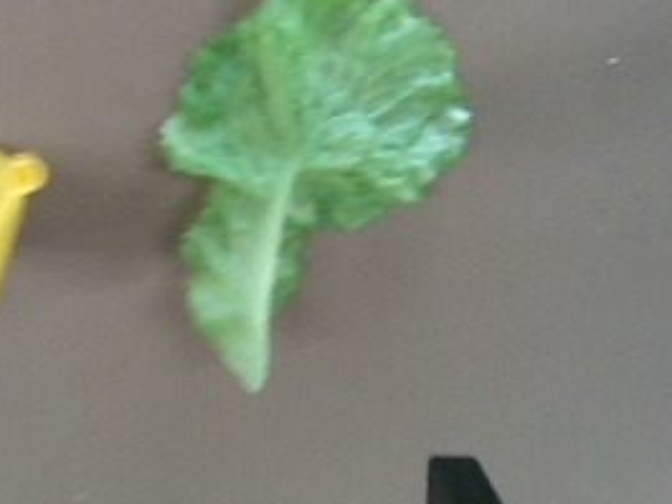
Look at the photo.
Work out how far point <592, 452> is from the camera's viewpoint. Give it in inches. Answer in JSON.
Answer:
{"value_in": 20.2}
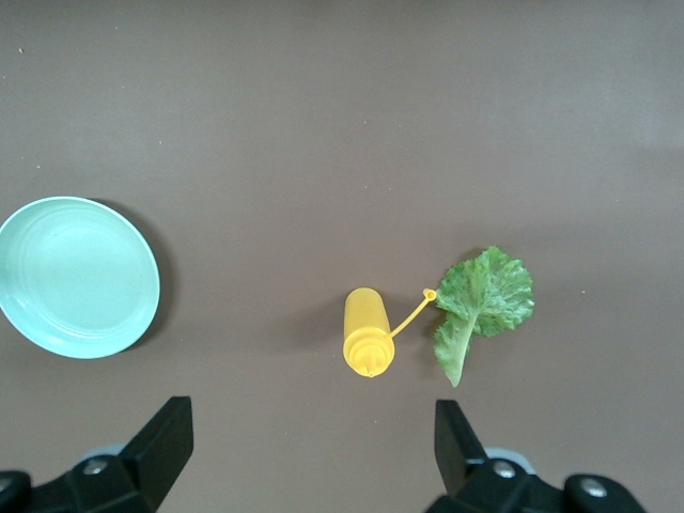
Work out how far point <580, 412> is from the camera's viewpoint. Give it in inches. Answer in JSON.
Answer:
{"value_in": 21.8}
